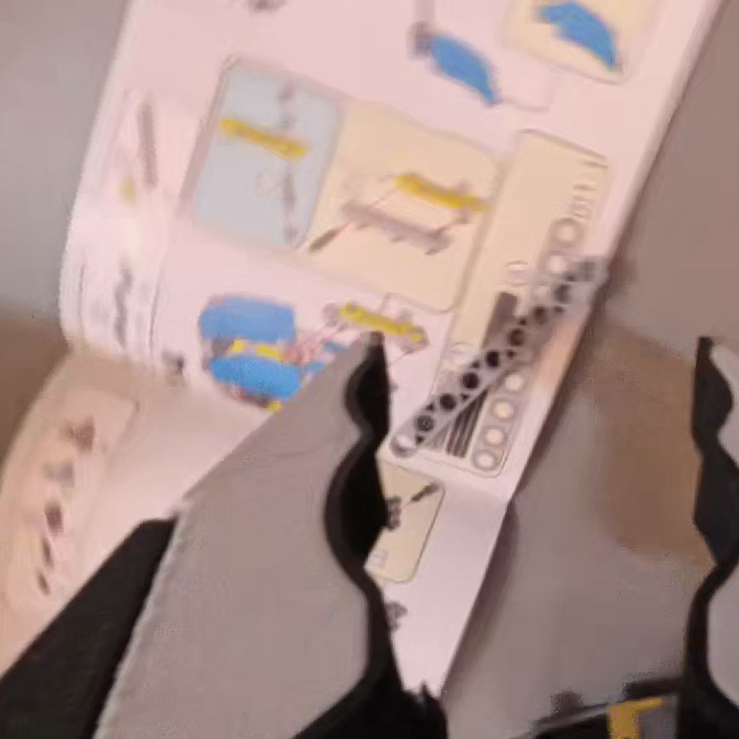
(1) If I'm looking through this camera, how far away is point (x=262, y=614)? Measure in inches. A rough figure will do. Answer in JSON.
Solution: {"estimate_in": 3}
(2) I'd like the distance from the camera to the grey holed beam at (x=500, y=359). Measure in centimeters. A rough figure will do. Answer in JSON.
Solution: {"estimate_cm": 19}
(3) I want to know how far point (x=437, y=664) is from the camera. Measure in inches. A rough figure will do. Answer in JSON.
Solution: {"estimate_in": 8}
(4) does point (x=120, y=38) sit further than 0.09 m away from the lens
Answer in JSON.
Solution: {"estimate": true}
